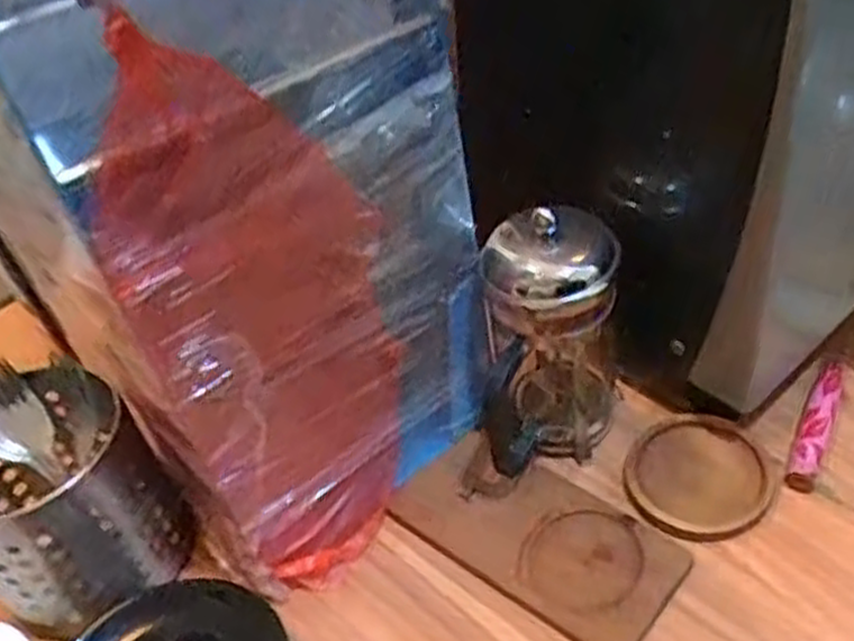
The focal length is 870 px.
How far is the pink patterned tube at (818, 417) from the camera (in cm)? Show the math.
Opposite edges: (837, 358), (794, 490)
True size ≈ 10.0 cm
Apparent size = √((837 - 794)² + (490 - 358)²) = 139 px
Distance = focal length × true size / apparent size = 870 × 10.0 / 139 = 62.6 cm
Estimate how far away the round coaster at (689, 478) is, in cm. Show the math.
Opposite edges: (621, 478), (775, 478)
True size ≈ 10.7 cm
Apparent size = 775 - 621 = 154 px
Distance = focal length × true size / apparent size = 870 × 10.7 / 154 = 60.4 cm
